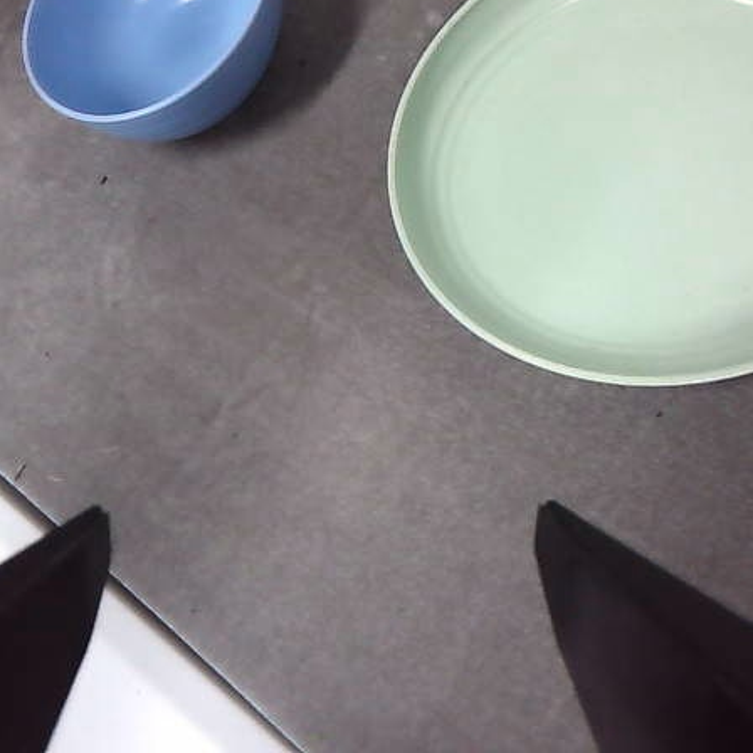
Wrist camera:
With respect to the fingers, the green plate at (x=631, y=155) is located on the right.
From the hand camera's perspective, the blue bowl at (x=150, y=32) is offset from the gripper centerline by 3.2 in up.
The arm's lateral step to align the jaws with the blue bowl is 3.7 in to the left.
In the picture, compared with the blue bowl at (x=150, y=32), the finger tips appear lower.
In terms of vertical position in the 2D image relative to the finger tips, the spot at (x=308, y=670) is further down.
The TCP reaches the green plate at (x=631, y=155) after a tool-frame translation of 4.9 in to the right, 1.3 in up and 8.3 in forward.
